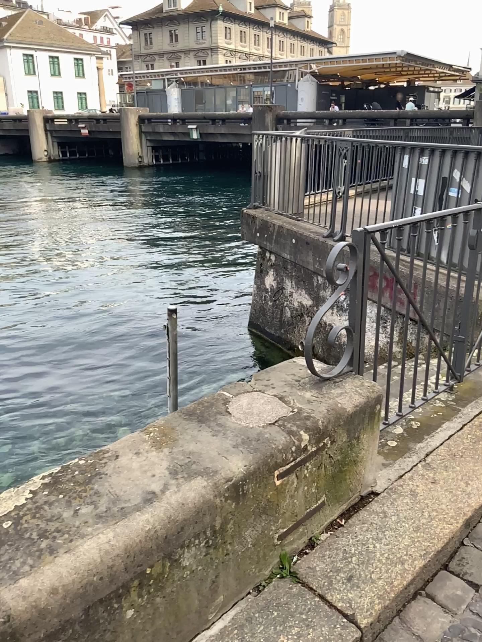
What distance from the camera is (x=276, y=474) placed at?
1701 millimetres

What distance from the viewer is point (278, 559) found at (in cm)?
179

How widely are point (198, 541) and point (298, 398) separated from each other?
0.66 metres

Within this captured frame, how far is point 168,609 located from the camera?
4.82ft

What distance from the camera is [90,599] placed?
125cm

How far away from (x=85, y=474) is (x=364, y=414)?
104 cm

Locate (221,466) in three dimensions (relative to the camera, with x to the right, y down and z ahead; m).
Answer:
(-0.06, 0.45, 1.59)

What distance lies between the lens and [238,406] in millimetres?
1899

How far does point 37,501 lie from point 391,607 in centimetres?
116

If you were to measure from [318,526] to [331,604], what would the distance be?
0.31 metres

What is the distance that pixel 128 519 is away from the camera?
1.36 metres

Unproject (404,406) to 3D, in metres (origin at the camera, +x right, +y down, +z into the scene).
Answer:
(0.86, 0.48, 2.79)

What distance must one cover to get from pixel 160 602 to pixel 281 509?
0.50m

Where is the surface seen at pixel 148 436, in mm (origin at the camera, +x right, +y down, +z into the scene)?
(-293, 390, 1706)

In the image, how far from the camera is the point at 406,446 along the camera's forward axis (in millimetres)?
2469

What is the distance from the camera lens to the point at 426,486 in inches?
86.4

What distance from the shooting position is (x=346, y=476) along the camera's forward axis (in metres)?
2.06
